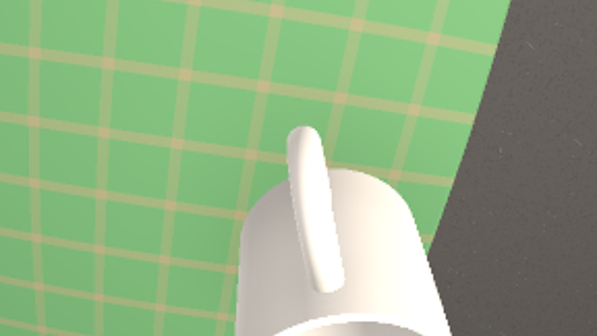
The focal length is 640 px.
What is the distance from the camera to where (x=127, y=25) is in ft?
0.663

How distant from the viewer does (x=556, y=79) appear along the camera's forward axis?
1.189 metres

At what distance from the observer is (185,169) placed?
9.08 inches

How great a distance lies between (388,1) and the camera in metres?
0.202

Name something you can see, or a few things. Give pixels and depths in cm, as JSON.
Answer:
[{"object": "mug", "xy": [376, 283], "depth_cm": 17.9}]

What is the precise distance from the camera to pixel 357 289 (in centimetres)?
17.6

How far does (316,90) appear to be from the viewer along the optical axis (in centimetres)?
21.7
